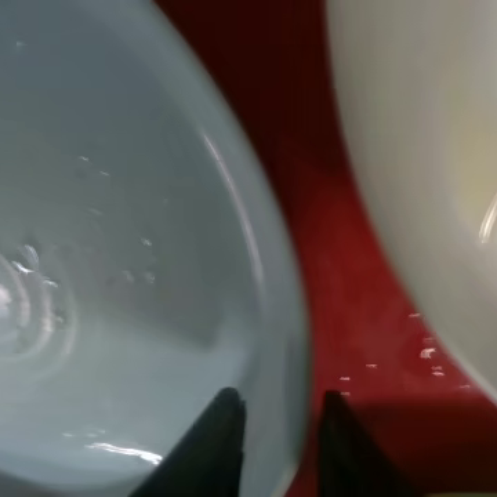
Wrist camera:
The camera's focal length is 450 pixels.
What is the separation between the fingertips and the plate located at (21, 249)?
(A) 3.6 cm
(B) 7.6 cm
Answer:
B
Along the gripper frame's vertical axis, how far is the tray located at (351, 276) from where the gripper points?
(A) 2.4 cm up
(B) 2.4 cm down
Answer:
A
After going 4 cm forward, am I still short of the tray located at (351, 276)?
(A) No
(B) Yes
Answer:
A
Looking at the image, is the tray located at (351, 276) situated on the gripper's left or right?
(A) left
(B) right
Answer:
B
